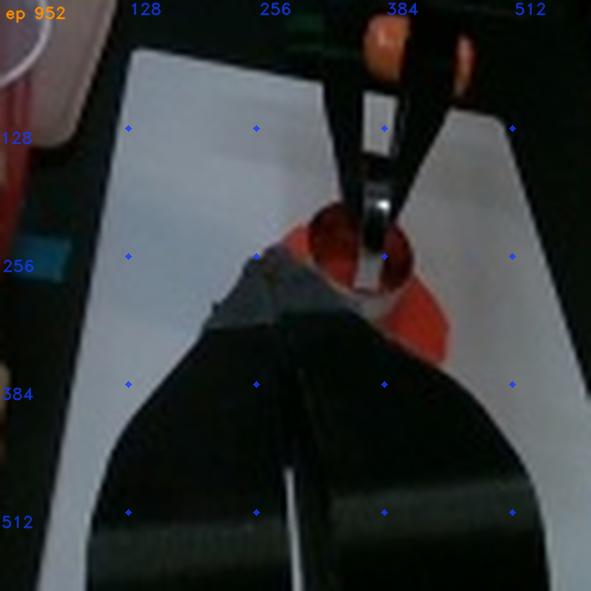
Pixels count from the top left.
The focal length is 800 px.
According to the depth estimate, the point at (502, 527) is 0.075 m from the camera.
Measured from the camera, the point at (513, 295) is 0.484 m away.
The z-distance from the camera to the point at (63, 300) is 0.414 m.
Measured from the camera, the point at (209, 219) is 0.463 m away.
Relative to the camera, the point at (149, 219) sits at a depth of 0.453 m.
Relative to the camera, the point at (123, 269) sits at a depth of 0.429 m.
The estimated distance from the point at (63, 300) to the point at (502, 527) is 0.367 m.
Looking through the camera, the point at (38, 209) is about 0.444 m away.
